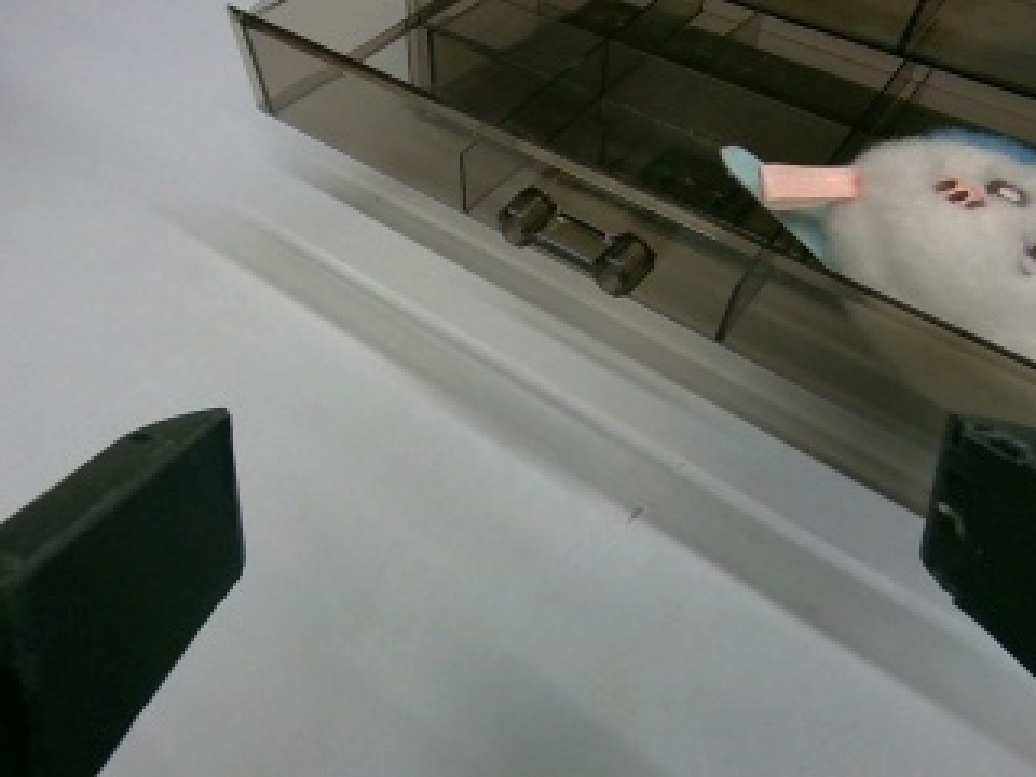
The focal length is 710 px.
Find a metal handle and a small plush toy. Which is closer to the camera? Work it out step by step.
Metal handle: pixel (616, 257), depth: about 14.5 cm
Small plush toy: pixel (953, 221), depth: about 12.1 cm
Compare the depths: 12.1 < 14.5
Closer: small plush toy
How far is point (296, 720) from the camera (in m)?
0.13
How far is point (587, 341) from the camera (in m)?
0.20
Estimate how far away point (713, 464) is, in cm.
17.3
